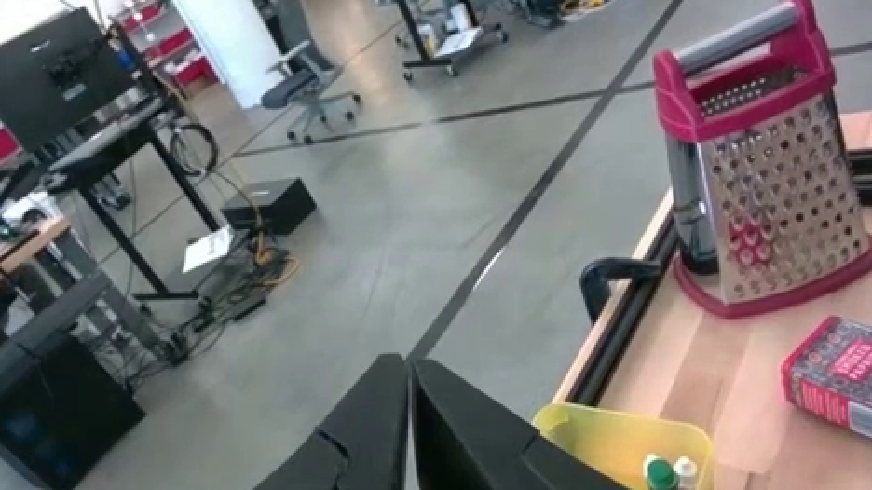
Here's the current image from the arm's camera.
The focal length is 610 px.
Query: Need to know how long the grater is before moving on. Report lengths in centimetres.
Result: Approx. 24.2 cm
